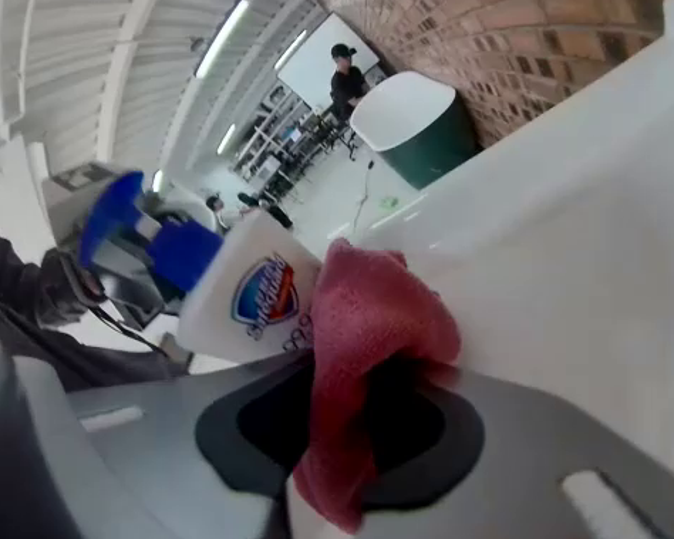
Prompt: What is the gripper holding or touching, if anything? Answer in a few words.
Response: A red cloth

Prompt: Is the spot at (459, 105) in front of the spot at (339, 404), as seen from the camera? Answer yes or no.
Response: No

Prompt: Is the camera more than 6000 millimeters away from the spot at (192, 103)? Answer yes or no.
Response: No

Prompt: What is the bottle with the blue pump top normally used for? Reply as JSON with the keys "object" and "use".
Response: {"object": "pump bottle of soap", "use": "dispensing soap for washing hands"}

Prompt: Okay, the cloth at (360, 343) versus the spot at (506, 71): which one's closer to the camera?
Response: cloth at (360, 343)

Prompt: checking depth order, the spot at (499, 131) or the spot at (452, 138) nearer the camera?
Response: spot at (499, 131)

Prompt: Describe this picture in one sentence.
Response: A wrist or gripper camera looks past a red cloth and a white pump bottle with a blue top beside a white basin-like surface, with a green and white tub, a brick wall and a few people in a large bright room behind.

